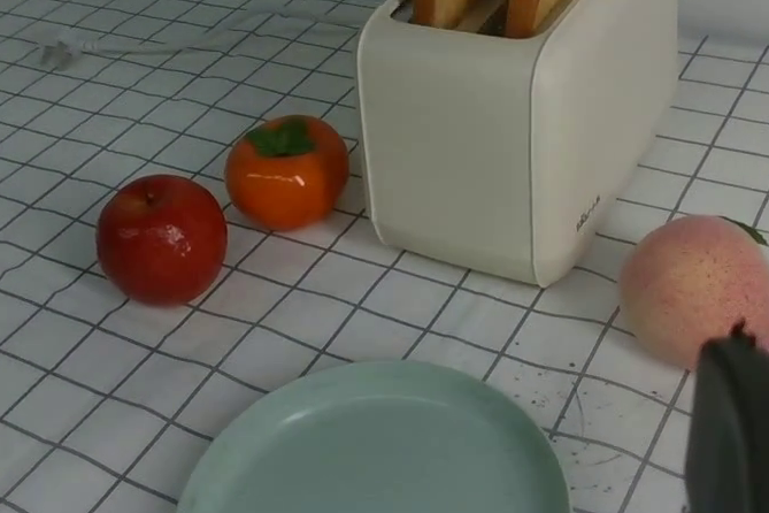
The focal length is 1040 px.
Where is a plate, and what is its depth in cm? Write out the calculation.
Position in the image: (386, 462)
Edge pixels: (202, 458), (555, 458)
Apparent size = 555 - 202 = 353 px
Physical size ≈ 17.7 cm
Distance = focal length × physical size / apparent size = 1040 × 17.7 / 353 = 52.1 cm
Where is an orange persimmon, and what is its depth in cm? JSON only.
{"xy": [289, 155], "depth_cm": 68.6}
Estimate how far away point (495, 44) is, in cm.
54.3
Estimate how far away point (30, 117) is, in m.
0.909
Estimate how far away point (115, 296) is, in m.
0.680
